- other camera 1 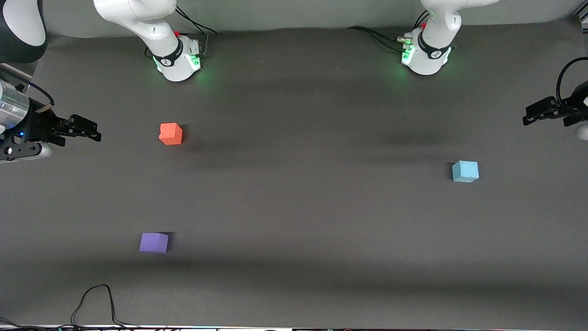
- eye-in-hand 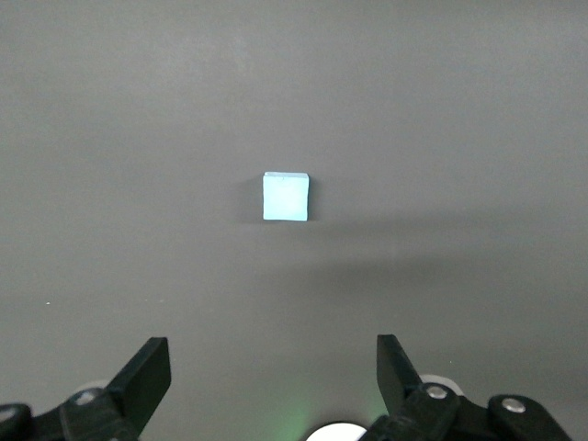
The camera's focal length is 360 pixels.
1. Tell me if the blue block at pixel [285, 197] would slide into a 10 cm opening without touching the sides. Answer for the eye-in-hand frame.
yes
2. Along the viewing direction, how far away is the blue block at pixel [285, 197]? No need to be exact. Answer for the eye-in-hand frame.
Roughly 49 cm.
